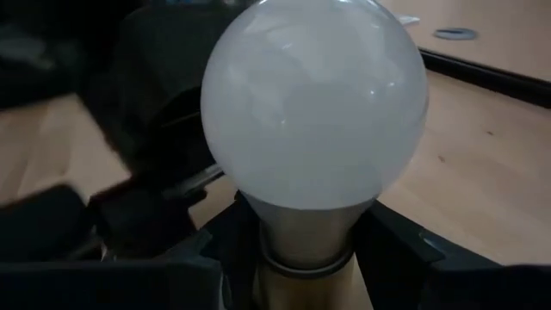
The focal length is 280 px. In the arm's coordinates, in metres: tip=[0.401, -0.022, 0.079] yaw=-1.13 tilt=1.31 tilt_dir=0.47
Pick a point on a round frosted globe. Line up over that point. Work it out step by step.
Round frosted globe: at (314, 108)
Going straight down, the gripper lands: below the picture
Offset right in the picture ≈ 0.003 m
Offset up in the picture ≈ -0.024 m, after correcting for the viewing angle (in raw pixels, the point is above the landing spot)
Picture right, in the arm's axes = (cos(yaw), sin(yaw)) = (cos(-1.13), sin(-1.13)) = (0.427, -0.904)
Picture up, in the arm's axes = (-sin(yaw), cos(yaw)) = (0.904, 0.427)
Move = offset right * picture right + offset up * picture up = 0.003 * (0.427, -0.904) + (-0.024) * (0.904, 0.427) = (-0.020, -0.013) m
Target = tip + move = (0.401, -0.022) + (-0.020, -0.013) = (0.381, -0.035) m
Length of the move = sqrt((-0.020)^2 + (-0.013)^2) = 0.024 m
Lined up before moving (within 0.02 m)? 0.024 >= 0.02, so no
